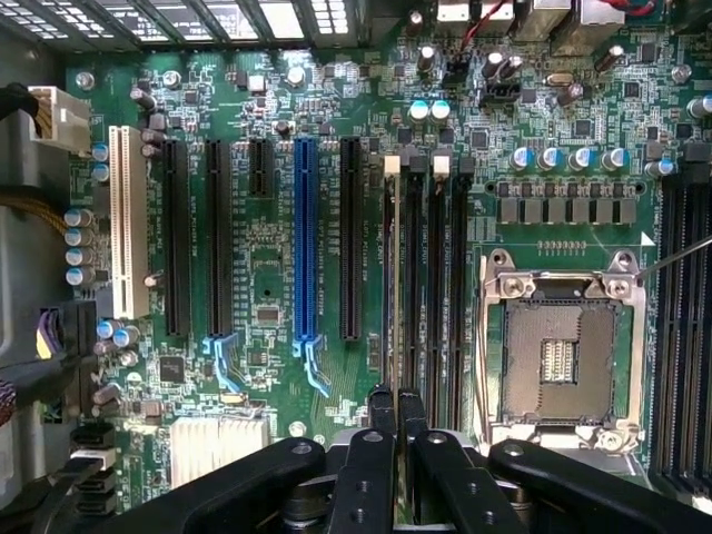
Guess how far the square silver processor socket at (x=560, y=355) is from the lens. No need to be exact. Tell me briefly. Looks like 20 cm.
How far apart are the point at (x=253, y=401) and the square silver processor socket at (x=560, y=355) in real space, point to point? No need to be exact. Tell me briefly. Around 14 cm, point to point.
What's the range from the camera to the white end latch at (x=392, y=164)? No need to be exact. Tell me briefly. It's about 18 cm away.
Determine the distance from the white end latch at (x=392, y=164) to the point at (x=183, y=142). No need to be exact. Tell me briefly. They're about 10 cm apart.
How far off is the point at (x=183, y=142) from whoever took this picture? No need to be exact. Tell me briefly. Approximately 20 cm.
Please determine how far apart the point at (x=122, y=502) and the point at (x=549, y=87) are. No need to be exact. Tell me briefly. Looks like 28 cm.
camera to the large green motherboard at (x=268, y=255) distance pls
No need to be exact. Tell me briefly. Somewhere near 20 cm.
